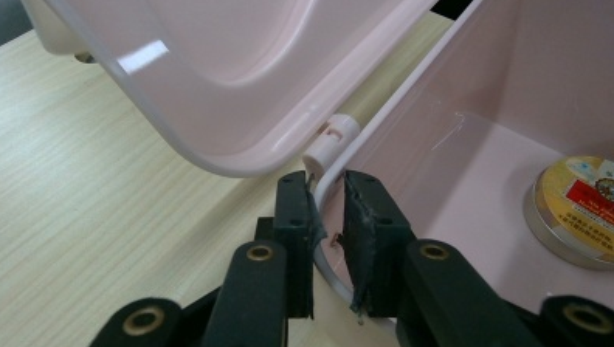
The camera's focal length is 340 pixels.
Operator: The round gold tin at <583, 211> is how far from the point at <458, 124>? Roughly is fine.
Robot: 103 millimetres
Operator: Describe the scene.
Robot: A dark two-fingered gripper is at the rim of an open, pale pink plastic box on a light wood-grain surface. The box's lid is open to the left, and a round gold and yellow tin with a red label sits inside on the right.
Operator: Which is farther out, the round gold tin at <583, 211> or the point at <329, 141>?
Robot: The round gold tin
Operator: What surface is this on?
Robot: It's on a light surface with a wood-grain look.
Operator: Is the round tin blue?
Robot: No, it's gold and yellow with red.
